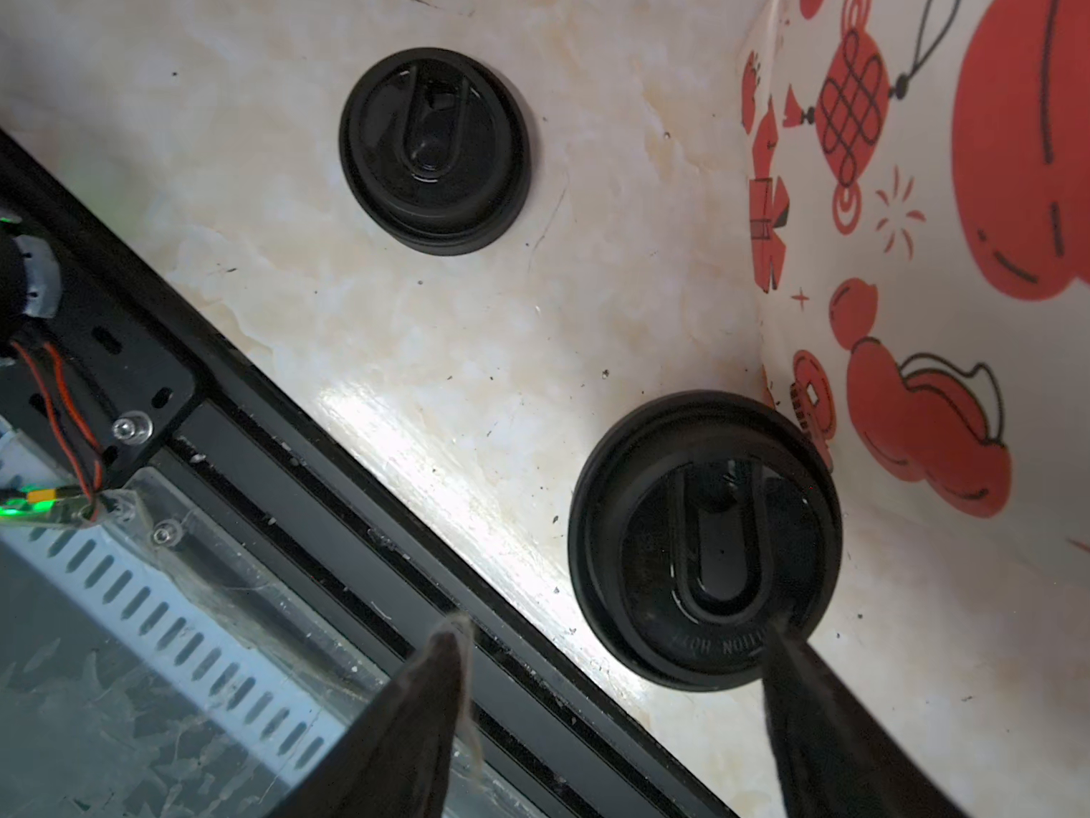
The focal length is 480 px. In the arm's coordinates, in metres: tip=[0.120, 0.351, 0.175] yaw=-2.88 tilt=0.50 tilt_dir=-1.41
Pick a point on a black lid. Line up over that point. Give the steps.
Black lid: at (431, 137)
Spot straight below the gripper: (596, 567)
Offset right in the picture ≈ -0.073 m
Offset up in the picture ≈ 0.158 m
Picture right, in the arm's axes = (cos(yaw), sin(yaw)) = (cos(-2.88), sin(-2.88)) = (-0.966, -0.259)
Picture up, in the arm's axes = (-sin(yaw), cos(yaw)) = (0.259, -0.966)
Move = offset right * picture right + offset up * picture up = -0.073 * (-0.966, -0.259) + 0.158 * (0.259, -0.966) = (0.111, -0.134) m
New position = tip + move = (0.120, 0.351) + (0.111, -0.134) = (0.231, 0.217) m
Length of the move = sqrt(0.111^2 + (-0.134)^2) = 0.174 m
Lined up to begin with (within 0.02 m)? 0.174 >= 0.02, so no
